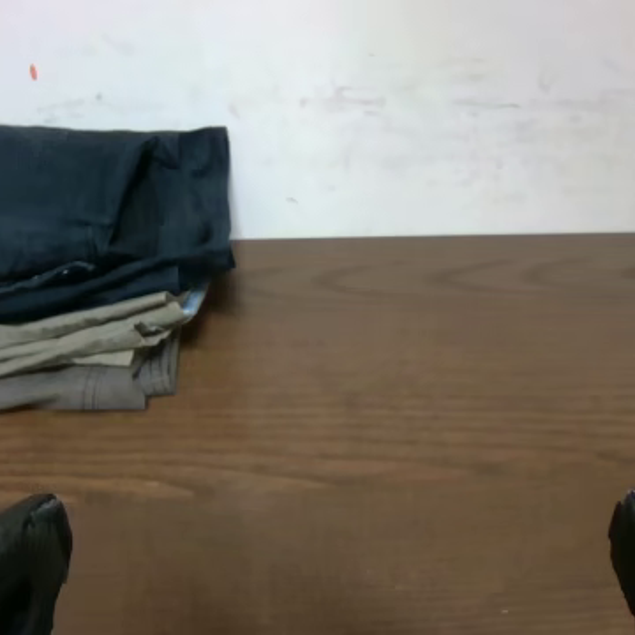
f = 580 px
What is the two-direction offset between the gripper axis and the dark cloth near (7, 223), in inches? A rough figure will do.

Left 10 inches / down 2 inches.

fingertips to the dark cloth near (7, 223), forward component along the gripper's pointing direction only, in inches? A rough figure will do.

13 inches.

